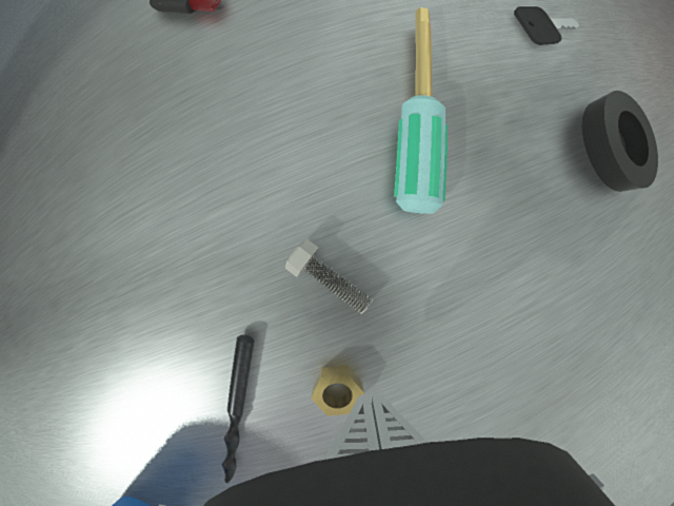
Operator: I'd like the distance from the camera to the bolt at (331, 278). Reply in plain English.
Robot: The distance from the camera to the bolt at (331, 278) is 4.5 in.
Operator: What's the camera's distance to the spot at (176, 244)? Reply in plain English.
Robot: The distance between the lens and the spot at (176, 244) is 4.9 in.
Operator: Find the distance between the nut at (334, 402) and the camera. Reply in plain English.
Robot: Along the camera's viewing axis, the nut at (334, 402) is 4.8 in out.
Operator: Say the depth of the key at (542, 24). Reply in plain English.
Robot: The range from the camera to the key at (542, 24) is 4.5 in.
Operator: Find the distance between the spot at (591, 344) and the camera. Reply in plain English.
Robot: The spot at (591, 344) has a depth from the camera of 5.0 in.
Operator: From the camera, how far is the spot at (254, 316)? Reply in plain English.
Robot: The range from the camera to the spot at (254, 316) is 5.0 in.
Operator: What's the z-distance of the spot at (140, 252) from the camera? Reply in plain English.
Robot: Looking through the camera, the spot at (140, 252) is about 4.9 in away.
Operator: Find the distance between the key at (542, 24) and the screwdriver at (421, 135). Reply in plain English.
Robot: The estimated distance from the screwdriver at (421, 135) to the key at (542, 24) is 5.0 in.
